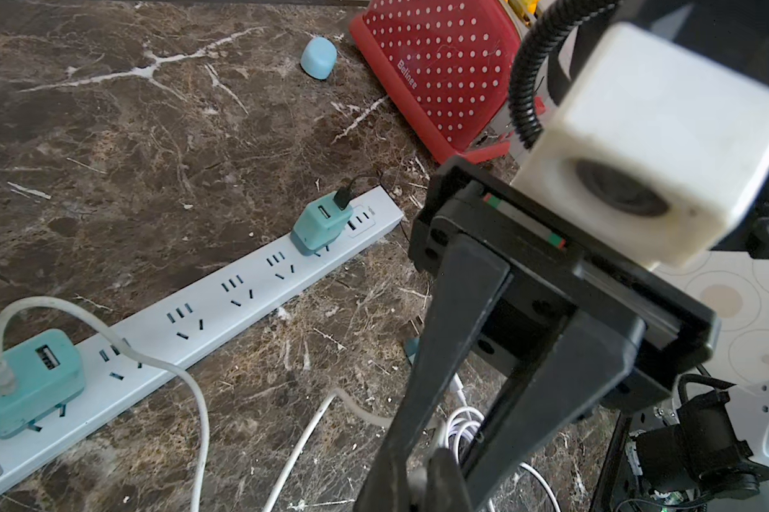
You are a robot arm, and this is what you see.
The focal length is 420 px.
Q: As seen in the picture, which way should the gripper move horizontally to close the gap between itself and the power strip at (208, 322)?
A: Left
Q: If the robot picked up the teal charger at (22, 384) and carried it to the power strip at (208, 322), would that object end up farther from the camera or closer to it than where it started?
A: Farther
Q: Seen from the wrist camera, is moving the teal charger at (22, 384) toward the power strip at (208, 322) a move to the right or to the left?
A: Right
